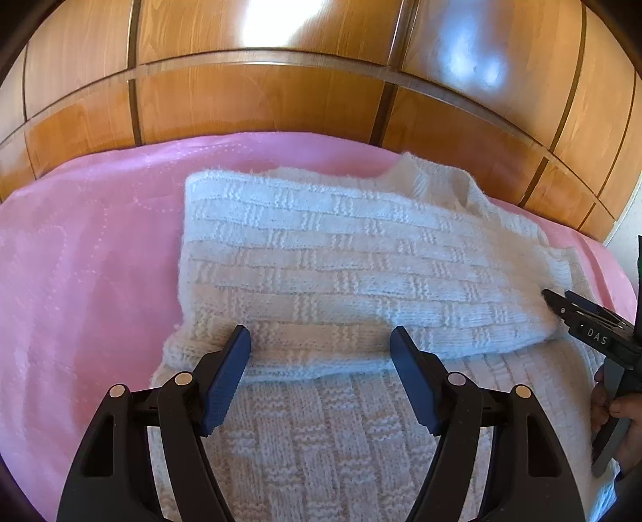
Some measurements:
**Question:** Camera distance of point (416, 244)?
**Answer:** approximately 160 mm

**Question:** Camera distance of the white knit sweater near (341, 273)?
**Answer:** approximately 137 mm

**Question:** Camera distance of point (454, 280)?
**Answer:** approximately 145 mm

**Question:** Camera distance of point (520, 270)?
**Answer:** approximately 177 mm

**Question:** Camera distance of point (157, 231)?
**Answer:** approximately 164 mm

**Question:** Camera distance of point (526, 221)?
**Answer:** approximately 258 mm

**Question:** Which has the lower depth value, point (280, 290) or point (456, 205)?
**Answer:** point (280, 290)

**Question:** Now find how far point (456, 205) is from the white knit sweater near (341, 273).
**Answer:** approximately 183 mm

